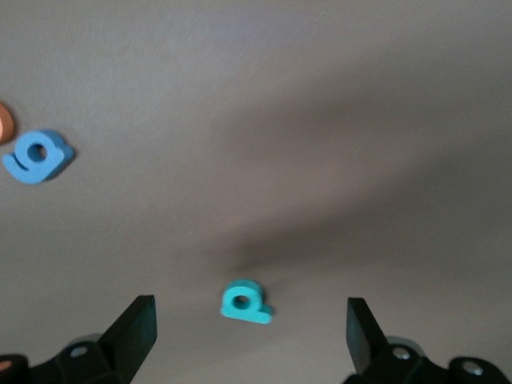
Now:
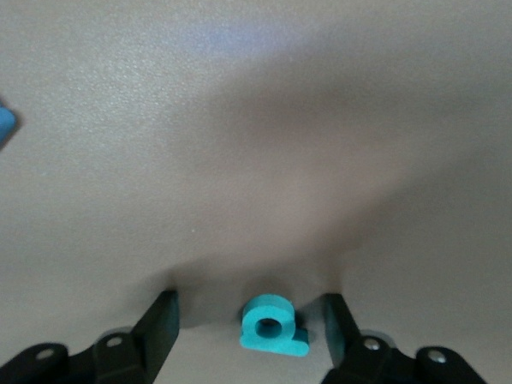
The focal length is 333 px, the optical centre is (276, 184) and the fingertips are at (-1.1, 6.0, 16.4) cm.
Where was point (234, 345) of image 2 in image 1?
[215, 314]
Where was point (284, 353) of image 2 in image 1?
[252, 321]
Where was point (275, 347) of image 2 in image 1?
[245, 316]
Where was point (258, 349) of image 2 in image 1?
[233, 317]
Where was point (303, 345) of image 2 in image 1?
[267, 315]
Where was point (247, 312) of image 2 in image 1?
[226, 290]
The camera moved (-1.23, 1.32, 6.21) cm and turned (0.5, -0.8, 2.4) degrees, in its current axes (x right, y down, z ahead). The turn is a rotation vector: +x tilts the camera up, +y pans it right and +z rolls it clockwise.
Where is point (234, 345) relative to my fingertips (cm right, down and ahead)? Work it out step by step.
Match in image 1: (215, 314)
Lens distortion: small
Without the rotation = (215, 314) rotated by (-0.5, 0.8, -2.4) degrees = (225, 319)
Disparity in y = 319 − 345 = -26 px
Pixels from centre = 319 − 184 = 135 px
Depth = (focal length × move down − pixels from centre × move ahead) / disparity = (333 × 1.32 − 135 × 6.21) / (-26) = (439.56 − 838.35) / (-26) = -398.79 / (-26) = 15.3 cm
Right of the camera = (x − centre x) × depth / focal length = (234 − 276) × 15.3 / 333 = -1.9 cm
Down from the camera = (y − centre y) × depth / focal length = (345 − 184) × 15.3 / 333 = 7.4 cm
From the fingertips = (right, down, depth) − fingertips = (-1.9, 7.4, 15.3) − (-1.1, 6.0, 16.4) = (-0.8, 1.4, -1.1) cm
Between the fingers? maybe
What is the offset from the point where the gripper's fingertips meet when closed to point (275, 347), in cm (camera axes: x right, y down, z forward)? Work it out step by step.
Match in image 1: (245, 316)
Lens distortion: small
Without the rotation = (245, 316) rotated by (-0.5, 0.8, -2.4) degrees = (255, 320)
Disparity in y = 320 − 347 = -27 px
Pixels from centre = 320 − 184 = 136 px
Depth = (focal length × move down − pixels from centre × move ahead) / disparity = (333 × 1.32 − 136 × 6.21) / (-27) = (439.56 − 844.56) / (-27) = -405 / (-27) = 15.0 cm
Right of the camera = (x − centre x) × depth / focal length = (275 − 276) × 15.0 / 333 = 0.0 cm
Down from the camera = (y − centre y) × depth / focal length = (347 − 184) × 15.0 / 333 = 7.3 cm
From the fingertips = (right, down, depth) − fingertips = (0.0, 7.3, 15.0) − (-1.1, 6.0, 16.4) = (1.1, 1.3, -1.4) cm
Between the fingers? maybe
